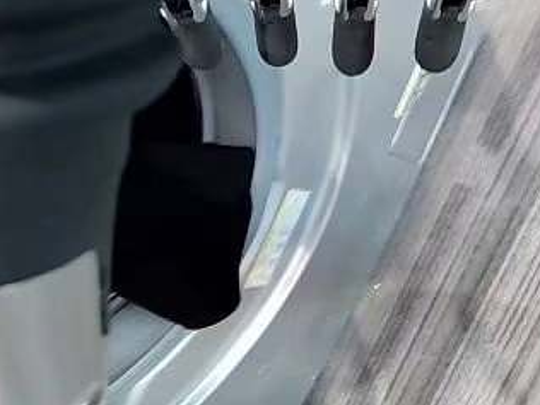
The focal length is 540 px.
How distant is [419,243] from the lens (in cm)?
60.6

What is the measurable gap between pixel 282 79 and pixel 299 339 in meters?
0.281

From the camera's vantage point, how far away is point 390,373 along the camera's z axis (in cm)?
62.0

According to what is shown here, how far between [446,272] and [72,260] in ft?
1.858

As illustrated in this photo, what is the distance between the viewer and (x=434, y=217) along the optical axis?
597 millimetres

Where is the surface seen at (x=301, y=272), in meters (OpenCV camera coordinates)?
(0.027, 0.059, 0.460)

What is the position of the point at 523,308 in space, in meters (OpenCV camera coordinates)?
(0.264, 0.110, 0.546)

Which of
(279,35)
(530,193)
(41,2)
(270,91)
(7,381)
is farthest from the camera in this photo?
(530,193)

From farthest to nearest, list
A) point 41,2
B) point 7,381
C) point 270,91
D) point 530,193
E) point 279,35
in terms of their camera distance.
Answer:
point 530,193 > point 270,91 > point 279,35 > point 7,381 > point 41,2

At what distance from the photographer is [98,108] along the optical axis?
0.064m

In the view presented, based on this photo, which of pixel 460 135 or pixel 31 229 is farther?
pixel 460 135

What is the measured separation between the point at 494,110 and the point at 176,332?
1.307ft

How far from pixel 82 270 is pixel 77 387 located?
20mm

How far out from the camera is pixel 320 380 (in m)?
0.670

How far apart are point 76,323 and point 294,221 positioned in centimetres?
35.5

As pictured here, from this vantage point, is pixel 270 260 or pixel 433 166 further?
pixel 433 166

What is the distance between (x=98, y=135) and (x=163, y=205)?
0.295 metres

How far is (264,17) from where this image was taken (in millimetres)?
157

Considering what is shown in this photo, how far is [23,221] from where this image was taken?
0.211 feet

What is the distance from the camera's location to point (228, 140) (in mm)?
374

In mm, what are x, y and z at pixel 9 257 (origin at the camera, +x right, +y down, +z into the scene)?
(-30, 6, 66)

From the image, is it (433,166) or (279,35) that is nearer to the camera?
(279,35)

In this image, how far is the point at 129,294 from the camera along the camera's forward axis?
36.9 centimetres
